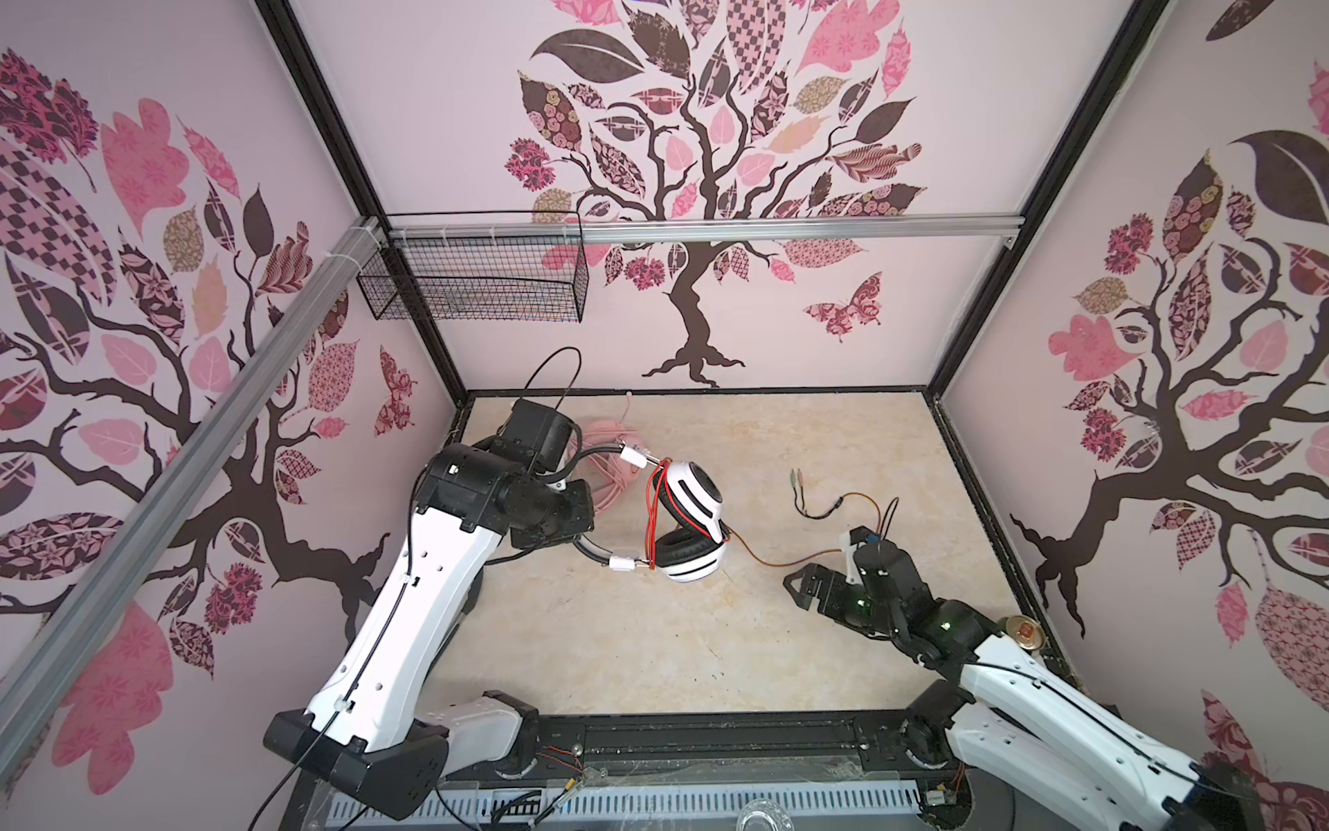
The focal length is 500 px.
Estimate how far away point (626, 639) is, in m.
0.869
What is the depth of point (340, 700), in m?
0.377
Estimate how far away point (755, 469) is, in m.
1.086
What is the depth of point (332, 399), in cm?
81.9
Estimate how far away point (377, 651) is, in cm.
38.8
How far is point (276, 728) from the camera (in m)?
0.374
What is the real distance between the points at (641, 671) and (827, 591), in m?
0.341
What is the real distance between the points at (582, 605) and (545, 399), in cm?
54.3
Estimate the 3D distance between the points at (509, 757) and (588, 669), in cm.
21.3
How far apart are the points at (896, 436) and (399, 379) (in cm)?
108.5
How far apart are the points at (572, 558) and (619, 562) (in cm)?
33.5
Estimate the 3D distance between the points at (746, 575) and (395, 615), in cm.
65.5
